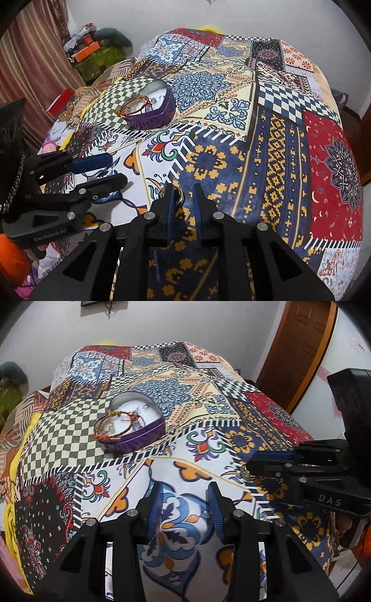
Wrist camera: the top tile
More than 19 centimeters between the camera and point 262,165? Yes or no? -> No.
which is deeper point 94,59 or the patchwork cloth at 266,138 -> Point 94,59.
How much distance separates the camera from point 212,254? In cm, please. -> 8.5 centimeters.
How much distance separates the camera from point 173,133? In cm, please. -> 16.9 centimeters.
I need to know which is nearer the camera, point 227,123 or point 133,136. -> Point 227,123.
